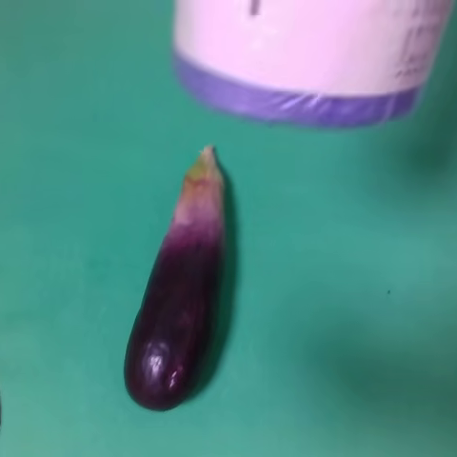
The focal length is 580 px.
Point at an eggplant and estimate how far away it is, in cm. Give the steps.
Location: (175, 324)
Opposite edges: (153, 268), (219, 290)
Apparent size = sqrt((219 - 153)^2 + (290 - 268)^2) = 70 px
Real size: about 4.0 cm
Distance from the camera = focal length * real size / apparent size = 580 * 4.0 / 70 = 33.1 cm
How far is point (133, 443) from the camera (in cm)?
32.2
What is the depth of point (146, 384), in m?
0.298
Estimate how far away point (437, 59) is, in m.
0.412
